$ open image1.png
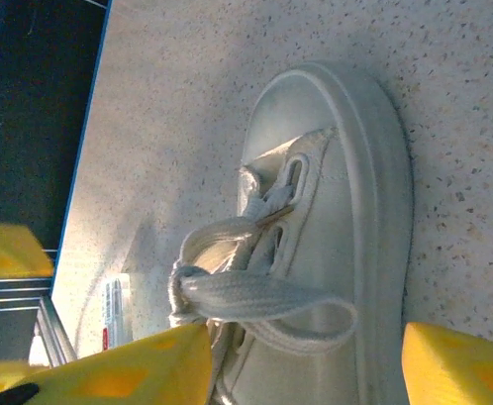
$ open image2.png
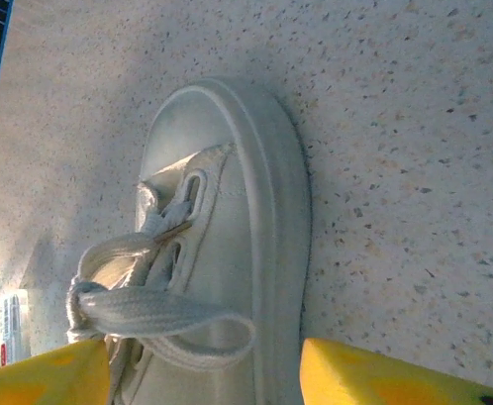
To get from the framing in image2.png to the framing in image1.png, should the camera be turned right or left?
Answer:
left
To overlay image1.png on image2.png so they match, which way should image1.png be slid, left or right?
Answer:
left
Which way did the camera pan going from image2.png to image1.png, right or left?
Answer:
left
